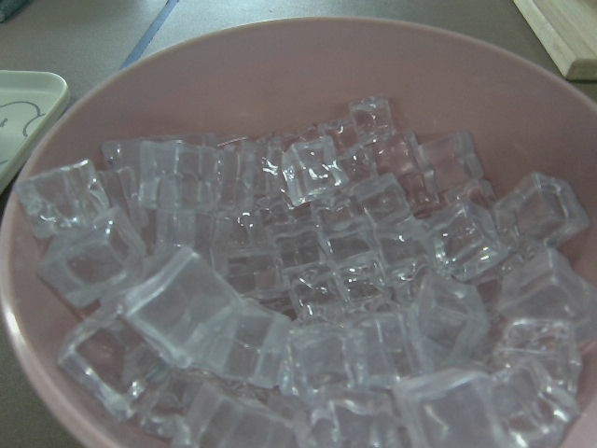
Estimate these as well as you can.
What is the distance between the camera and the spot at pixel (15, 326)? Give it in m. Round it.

0.11

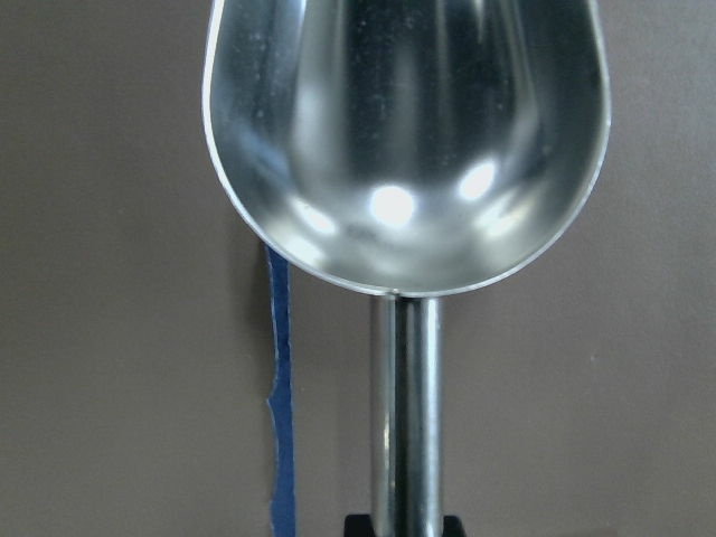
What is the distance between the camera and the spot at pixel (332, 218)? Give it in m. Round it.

0.14

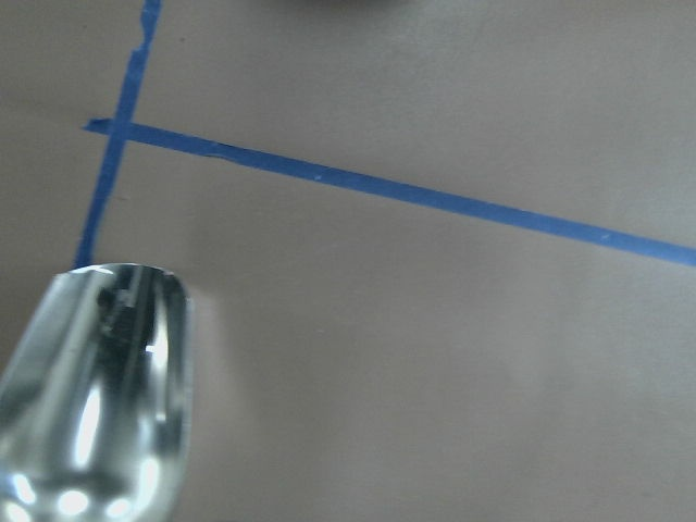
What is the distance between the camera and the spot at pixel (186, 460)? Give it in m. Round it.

0.28

